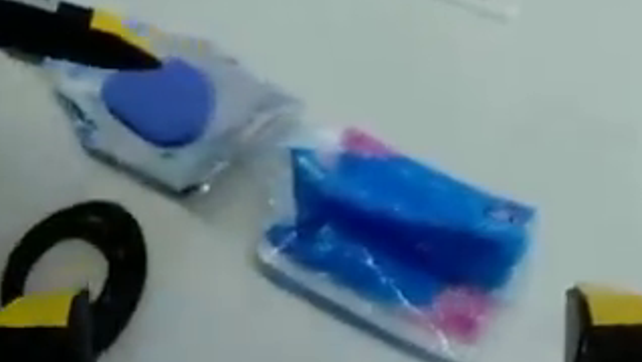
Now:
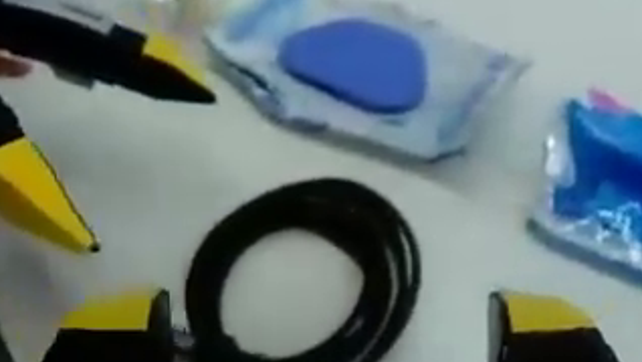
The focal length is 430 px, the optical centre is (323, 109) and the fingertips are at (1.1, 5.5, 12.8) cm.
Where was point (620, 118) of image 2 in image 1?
[372, 161]
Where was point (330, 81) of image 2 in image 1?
[130, 116]
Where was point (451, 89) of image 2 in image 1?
[220, 128]
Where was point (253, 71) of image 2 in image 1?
[77, 104]
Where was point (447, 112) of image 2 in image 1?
[208, 149]
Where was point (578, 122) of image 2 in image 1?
[301, 167]
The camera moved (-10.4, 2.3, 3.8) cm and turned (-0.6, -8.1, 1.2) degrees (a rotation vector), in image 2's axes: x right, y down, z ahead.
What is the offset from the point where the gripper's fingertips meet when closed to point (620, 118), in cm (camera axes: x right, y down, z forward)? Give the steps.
Same point in image 1: (372, 161)
Lens distortion: too large to triangulate
Depth by eye: about 18.8 cm
Right of the camera: about 15.7 cm
Down from the camera: about 0.5 cm
Offset = (right, down, depth) - fingertips = (15.7, 0.5, 18.8) - (1.1, 5.5, 12.8) = (14.6, -5.0, 6.0) cm
Between the fingers? no
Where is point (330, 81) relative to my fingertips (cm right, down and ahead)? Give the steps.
Same point in image 1: (130, 116)
Lens distortion: too large to triangulate
Depth by eye: about 27.6 cm
Right of the camera = (x - centre x) * depth / focal length = (330 - 323) * 27.6 / 430 = 0.4 cm
Down from the camera = (y - centre y) * depth / focal length = (81 - 109) * 27.6 / 430 = -1.8 cm
Offset = (right, down, depth) - fingertips = (0.4, -1.8, 27.6) - (1.1, 5.5, 12.8) = (-0.7, -7.3, 14.8) cm
Between the fingers? no
